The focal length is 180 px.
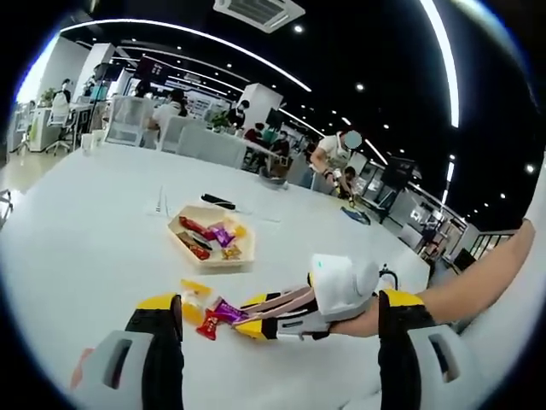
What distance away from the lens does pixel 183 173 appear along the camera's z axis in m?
0.68

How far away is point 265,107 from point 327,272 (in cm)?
572.0

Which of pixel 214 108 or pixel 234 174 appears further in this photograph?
pixel 214 108

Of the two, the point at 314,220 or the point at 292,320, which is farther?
the point at 314,220

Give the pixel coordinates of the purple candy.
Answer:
[227,312]

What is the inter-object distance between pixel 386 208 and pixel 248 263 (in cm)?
201.2

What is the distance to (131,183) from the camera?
0.43 metres

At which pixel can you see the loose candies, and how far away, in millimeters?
(194,295), 236 millimeters

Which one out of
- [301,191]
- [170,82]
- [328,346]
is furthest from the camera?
[170,82]

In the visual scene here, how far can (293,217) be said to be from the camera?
30.79 inches

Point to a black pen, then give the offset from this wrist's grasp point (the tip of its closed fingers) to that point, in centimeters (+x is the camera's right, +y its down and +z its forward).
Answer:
(217,201), offset (-19.1, -8.1, 44.4)

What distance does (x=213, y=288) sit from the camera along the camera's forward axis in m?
0.29

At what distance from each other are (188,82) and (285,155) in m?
4.30

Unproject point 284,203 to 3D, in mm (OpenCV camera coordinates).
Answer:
(36, -33, 888)

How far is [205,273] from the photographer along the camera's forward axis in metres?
0.31

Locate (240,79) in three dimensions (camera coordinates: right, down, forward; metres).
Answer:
(-1.197, -4.211, 4.644)

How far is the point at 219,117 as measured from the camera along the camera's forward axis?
107.56 inches

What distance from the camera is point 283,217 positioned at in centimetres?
73.2

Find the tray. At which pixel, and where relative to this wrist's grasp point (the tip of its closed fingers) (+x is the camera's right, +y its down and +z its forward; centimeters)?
(194, 255), offset (-14.9, 3.3, 17.8)

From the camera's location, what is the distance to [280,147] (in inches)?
171.70

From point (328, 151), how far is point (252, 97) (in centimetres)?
440.3
